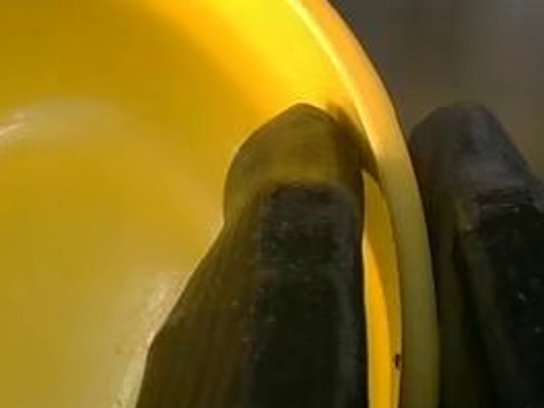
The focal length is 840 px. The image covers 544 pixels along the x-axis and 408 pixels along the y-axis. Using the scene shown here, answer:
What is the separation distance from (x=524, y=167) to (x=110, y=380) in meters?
0.08

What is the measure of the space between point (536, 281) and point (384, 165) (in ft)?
0.07

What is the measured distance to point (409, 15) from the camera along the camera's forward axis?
1.043 ft

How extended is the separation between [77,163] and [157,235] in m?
0.02

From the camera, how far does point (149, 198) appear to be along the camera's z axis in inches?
5.46

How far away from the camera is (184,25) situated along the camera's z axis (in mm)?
122

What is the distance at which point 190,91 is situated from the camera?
0.13 m

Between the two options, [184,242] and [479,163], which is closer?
[479,163]

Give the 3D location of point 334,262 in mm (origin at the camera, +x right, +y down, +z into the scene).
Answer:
(5, 4, 66)

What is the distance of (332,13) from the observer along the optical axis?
3.44 inches

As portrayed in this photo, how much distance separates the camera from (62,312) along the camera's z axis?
14.1cm

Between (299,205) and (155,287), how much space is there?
6.8cm

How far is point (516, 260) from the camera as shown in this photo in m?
0.07

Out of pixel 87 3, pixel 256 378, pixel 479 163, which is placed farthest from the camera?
pixel 87 3

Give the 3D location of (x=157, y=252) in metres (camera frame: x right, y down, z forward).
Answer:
(-0.018, 0.007, 0.136)

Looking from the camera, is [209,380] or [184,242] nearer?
[209,380]

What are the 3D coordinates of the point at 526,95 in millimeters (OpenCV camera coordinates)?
(101, -43, 322)

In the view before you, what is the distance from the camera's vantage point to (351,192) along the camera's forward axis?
7.5cm

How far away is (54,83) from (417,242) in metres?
0.09

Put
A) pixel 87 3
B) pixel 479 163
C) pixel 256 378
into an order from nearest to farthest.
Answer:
pixel 256 378
pixel 479 163
pixel 87 3

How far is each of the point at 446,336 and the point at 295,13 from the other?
0.123 ft

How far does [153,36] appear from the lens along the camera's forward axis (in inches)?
5.06
